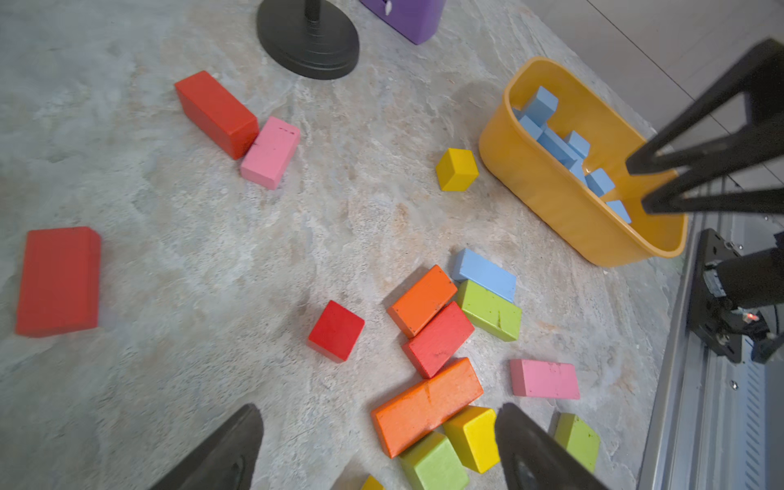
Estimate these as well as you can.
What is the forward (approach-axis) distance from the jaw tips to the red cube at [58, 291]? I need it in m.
0.069 m.
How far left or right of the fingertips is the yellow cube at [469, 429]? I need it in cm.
5.9 cm to the right.
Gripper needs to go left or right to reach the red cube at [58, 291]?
Left.
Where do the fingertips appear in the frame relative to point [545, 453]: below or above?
Above.
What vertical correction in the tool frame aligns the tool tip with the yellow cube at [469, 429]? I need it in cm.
9.4 cm down.
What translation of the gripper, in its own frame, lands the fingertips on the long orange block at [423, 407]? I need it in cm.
2.9 cm to the right, 9.1 cm down, 6.6 cm forward.
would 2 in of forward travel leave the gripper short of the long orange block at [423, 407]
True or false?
True.
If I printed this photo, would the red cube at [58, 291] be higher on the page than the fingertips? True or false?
True.
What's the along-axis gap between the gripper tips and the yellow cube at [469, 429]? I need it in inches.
2.1 in.
